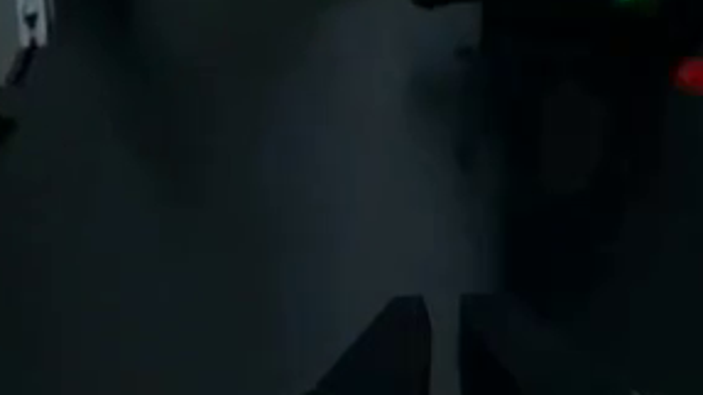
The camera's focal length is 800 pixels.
farther item, the point at (611,315) vs the point at (314,182): the point at (314,182)
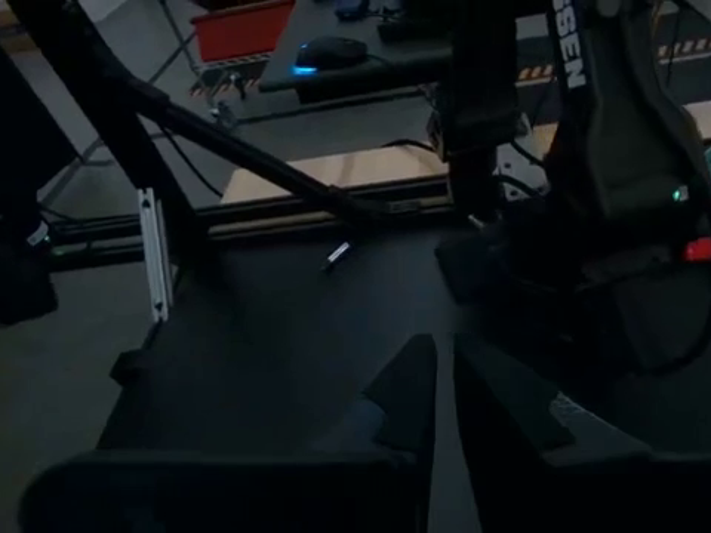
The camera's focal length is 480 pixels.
farther item, the point at (439,99) vs the point at (168,55): the point at (168,55)
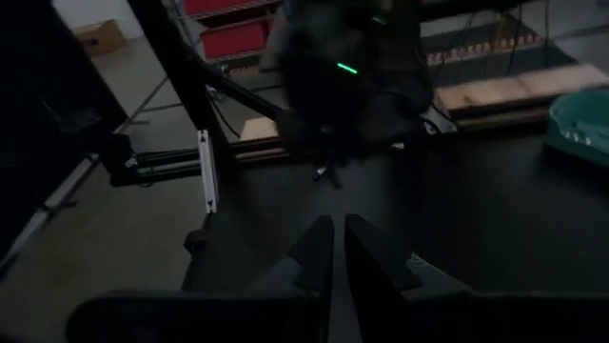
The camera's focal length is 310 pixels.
farther item, the point at (512,24) vs the point at (118,195): the point at (512,24)
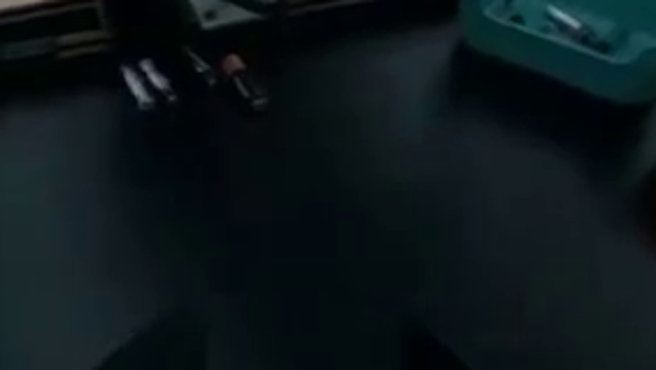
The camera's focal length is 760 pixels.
farther item, the point at (482,166) vs the point at (436,294): the point at (482,166)
